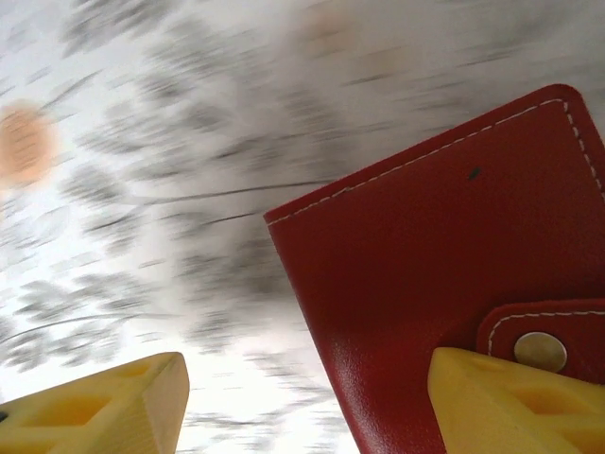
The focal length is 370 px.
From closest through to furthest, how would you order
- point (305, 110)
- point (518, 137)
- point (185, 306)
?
point (518, 137)
point (305, 110)
point (185, 306)

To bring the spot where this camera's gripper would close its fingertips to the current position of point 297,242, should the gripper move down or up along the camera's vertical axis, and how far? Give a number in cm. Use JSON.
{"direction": "up", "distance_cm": 3.2}

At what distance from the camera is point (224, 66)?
0.351ft

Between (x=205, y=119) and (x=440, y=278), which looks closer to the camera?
(x=440, y=278)

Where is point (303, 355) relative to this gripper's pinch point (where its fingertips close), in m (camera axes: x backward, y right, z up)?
(-0.019, -0.002, -0.004)

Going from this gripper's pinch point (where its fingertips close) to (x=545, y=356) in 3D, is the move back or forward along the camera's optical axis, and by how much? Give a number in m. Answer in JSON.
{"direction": "back", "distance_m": 0.019}

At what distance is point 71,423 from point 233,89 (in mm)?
89

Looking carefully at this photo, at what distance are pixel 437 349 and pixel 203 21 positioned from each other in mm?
110

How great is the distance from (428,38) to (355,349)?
79 mm

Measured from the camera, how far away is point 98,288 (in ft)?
0.441

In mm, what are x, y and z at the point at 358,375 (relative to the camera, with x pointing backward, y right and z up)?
(-94, 14, -38)

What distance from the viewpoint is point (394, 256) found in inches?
3.38

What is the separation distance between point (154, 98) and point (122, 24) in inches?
1.02

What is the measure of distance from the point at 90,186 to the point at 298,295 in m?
0.087

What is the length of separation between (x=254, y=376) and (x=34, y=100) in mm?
124

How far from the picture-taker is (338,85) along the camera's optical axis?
9.8 cm

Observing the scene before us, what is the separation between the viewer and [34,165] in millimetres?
136

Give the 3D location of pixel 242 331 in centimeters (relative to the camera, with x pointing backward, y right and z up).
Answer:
(-11.8, -2.0, -3.3)

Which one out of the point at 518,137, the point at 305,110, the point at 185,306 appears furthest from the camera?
the point at 185,306

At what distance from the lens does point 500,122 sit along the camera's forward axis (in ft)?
0.252

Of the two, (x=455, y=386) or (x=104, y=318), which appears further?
(x=104, y=318)

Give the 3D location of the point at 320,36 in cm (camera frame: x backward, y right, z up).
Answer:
(-9.7, 0.4, 5.0)

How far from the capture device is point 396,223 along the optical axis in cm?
8.5

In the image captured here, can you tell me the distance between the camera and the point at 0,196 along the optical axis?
14.3 centimetres

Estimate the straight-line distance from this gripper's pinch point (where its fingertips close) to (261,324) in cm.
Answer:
2.7

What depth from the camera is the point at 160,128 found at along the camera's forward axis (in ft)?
0.383
